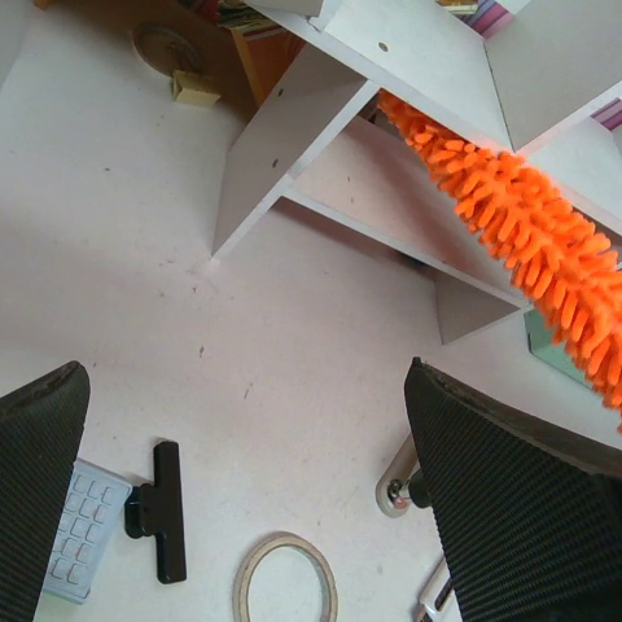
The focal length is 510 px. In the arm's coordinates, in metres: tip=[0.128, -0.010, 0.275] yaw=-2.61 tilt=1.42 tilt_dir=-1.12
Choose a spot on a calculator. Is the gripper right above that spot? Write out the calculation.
Calculator: pixel (97, 495)
Going straight down, the gripper lands at: (62, 503)
Gap right in the picture ≈ 0.020 m
Gap up in the picture ≈ 0.004 m
Picture right, in the arm's axes = (cos(yaw), sin(yaw)) = (cos(-2.61), sin(-2.61)) = (-0.862, -0.507)
Picture up, in the arm's axes = (-sin(yaw), cos(yaw)) = (0.507, -0.862)
Move = gap right · picture right + gap up · picture up = 0.020 · (-0.862, -0.507) + 0.004 · (0.507, -0.862) = (-0.015, -0.014) m
Target = tip + move = (0.128, -0.010) + (-0.015, -0.014) = (0.113, -0.024) m
Distance to move = √((-0.015)² + (-0.014)²) = 0.021 m
Lined up (within 0.02 m)? 0.021 ≥ 0.02, so no
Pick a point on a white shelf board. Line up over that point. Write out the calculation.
White shelf board: pixel (368, 182)
Going straight down, the gripper lands at: (62, 503)
Gap right in the picture ≈ 0.208 m
Gap up in the picture ≈ 0.291 m
Picture right, in the arm's axes = (cos(yaw), sin(yaw)) = (cos(-2.61), sin(-2.61)) = (-0.862, -0.507)
Picture up, in the arm's axes = (-sin(yaw), cos(yaw)) = (0.507, -0.862)
Move = gap right · picture right + gap up · picture up = 0.208 · (-0.862, -0.507) + 0.291 · (0.507, -0.862) = (-0.032, -0.356) m
Target = tip + move = (0.128, -0.010) + (-0.032, -0.356) = (0.096, -0.366) m
Distance to move = √((-0.032)² + (-0.356)²) = 0.357 m
Lined up already (within 0.02 m)? 0.357 ≥ 0.02, so no
